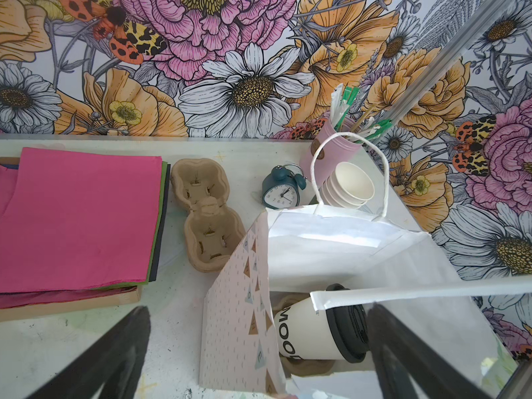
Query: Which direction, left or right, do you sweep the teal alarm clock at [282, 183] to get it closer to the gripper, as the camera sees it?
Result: left
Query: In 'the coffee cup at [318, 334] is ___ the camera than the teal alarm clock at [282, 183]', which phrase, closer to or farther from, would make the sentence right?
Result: closer to
